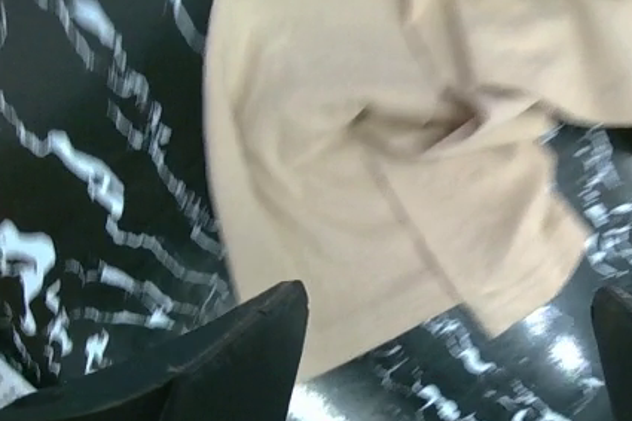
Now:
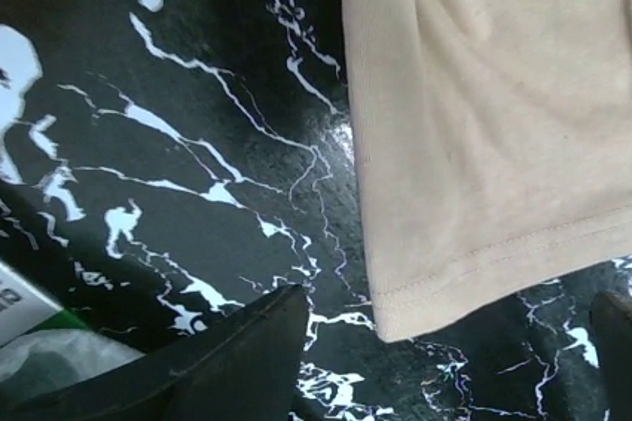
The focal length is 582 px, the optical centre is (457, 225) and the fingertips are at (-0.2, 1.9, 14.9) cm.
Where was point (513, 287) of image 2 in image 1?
[357, 351]
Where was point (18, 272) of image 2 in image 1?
[31, 385]
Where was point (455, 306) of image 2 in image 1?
[317, 364]
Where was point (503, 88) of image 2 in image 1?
[317, 222]
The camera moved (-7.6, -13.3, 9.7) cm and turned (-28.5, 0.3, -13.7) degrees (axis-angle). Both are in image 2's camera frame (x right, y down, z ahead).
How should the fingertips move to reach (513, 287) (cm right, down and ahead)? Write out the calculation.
In image 1: (357, 351)
Lens distortion: small
Without the rotation = (357, 351) rotated by (28.5, -0.3, 13.7) degrees = (359, 29)
Parallax in y = 29 − 287 = -258 px
Pixels from centre = 29 − 225 = -196 px
Depth = (focal length × move down − pixels from centre × move ahead) ÷ parallax = (582 × (-13.3) − (-196) × 9.7) ÷ (-258) = (-7740.6 − (-1901.2)) ÷ (-258) = -5839.4 ÷ (-258) = 22.6 cm
Right of the camera = (x − centre x) × depth ÷ focal length = (513 − 457) × 22.6 ÷ 582 = 2.2 cm
Down from the camera = (y − centre y) × depth ÷ focal length = (287 − 225) × 22.6 ÷ 582 = 2.4 cm
Offset = (right, down, depth) − fingertips = (2.2, 2.4, 22.6) − (-0.2, 1.9, 14.9) = (2.4, 0.5, 7.7) cm
Would the fingertips close on that exact spot? no
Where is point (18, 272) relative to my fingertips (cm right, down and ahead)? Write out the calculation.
In image 1: (31, 385)
Lens distortion: small
Without the rotation = (31, 385) rotated by (28.5, -0.3, 13.7) degrees = (21, -19)
Parallax in y = -19 − 272 = -291 px
Pixels from centre = -19 − 225 = -244 px
Depth = (focal length × move down − pixels from centre × move ahead) ÷ parallax = (582 × (-13.3) − (-244) × 9.7) ÷ (-291) = (-7740.6 − (-2366.8)) ÷ (-291) = -5373.8 ÷ (-291) = 18.5 cm
Right of the camera ≈ -14.2 cm
Down from the camera ≈ 1.5 cm
Offset = (right, down, depth) − fingertips = (-14.2, 1.5, 18.5) − (-0.2, 1.9, 14.9) = (-14.0, -0.4, 3.6) cm
Would the fingertips close on that exact spot? no
